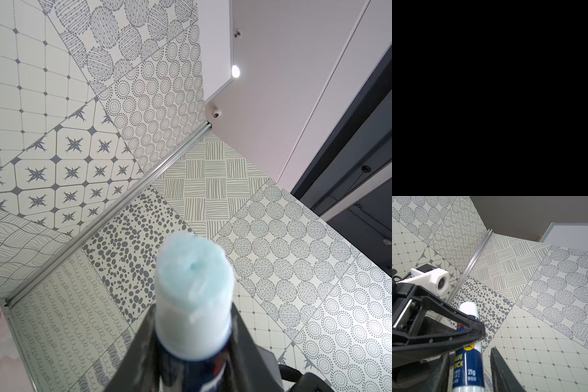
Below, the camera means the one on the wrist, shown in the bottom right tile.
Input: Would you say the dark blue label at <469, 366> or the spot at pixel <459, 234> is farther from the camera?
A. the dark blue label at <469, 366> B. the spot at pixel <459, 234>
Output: B
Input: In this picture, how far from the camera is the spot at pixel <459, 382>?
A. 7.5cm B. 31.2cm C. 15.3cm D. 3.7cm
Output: A
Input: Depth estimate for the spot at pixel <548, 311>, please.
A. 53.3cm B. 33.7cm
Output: A
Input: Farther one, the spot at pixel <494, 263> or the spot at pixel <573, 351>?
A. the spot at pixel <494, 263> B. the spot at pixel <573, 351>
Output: A
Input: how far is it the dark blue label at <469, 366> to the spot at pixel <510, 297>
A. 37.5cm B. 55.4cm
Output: B
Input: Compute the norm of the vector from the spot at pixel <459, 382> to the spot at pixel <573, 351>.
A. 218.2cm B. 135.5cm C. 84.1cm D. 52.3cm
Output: D
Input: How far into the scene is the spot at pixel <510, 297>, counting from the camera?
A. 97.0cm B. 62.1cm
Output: B
